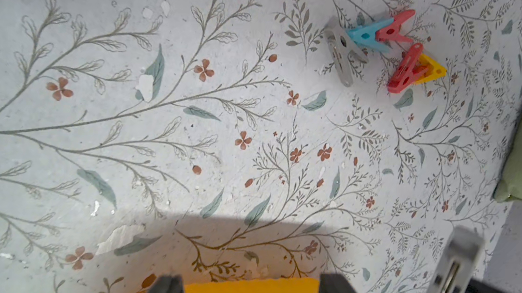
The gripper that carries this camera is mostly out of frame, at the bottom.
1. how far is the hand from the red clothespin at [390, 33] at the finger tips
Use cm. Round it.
About 26 cm from the red clothespin at [390, 33].
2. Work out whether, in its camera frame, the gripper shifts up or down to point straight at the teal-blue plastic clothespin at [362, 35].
Up from the camera's view.
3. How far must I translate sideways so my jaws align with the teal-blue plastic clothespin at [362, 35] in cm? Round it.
9 cm to the right.
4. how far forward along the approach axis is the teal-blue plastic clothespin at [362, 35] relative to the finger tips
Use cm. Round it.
Around 22 cm to go.
